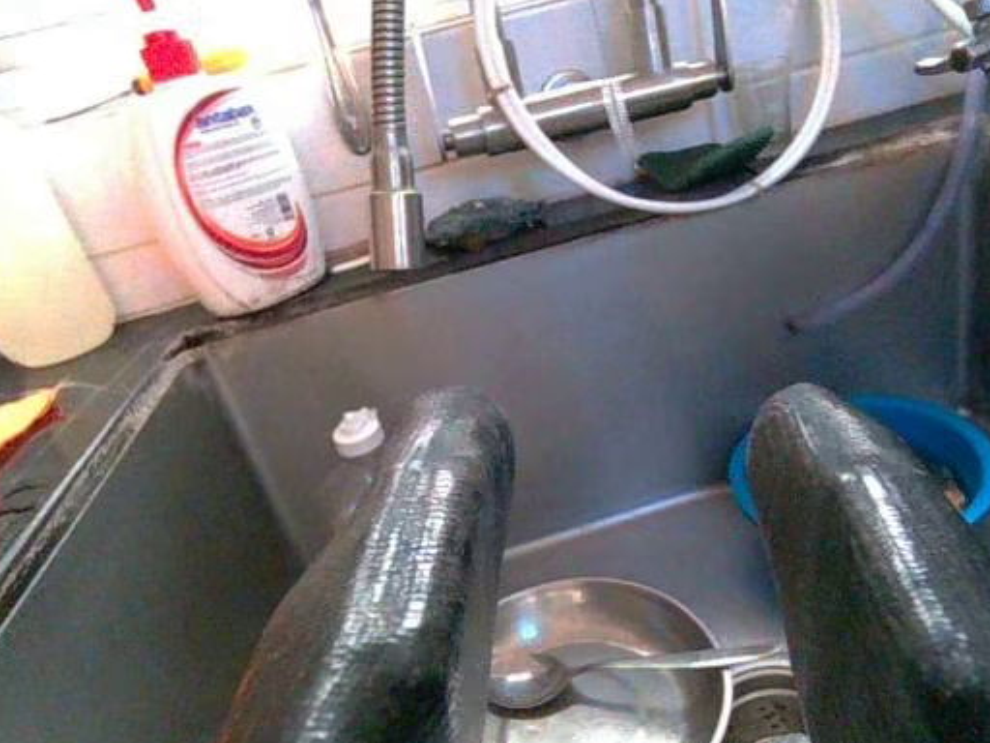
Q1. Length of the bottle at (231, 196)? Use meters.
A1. I'd say 0.152 meters.

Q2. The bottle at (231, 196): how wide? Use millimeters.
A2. Roughly 81 millimeters.

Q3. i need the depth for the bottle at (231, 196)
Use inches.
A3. Roughly 17.4 inches from the viewpoint.

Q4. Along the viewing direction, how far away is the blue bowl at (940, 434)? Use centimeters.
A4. It's roughly 50.2 centimeters from the lens.

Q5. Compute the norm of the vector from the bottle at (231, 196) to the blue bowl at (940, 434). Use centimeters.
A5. Looks like 46.6 centimeters.

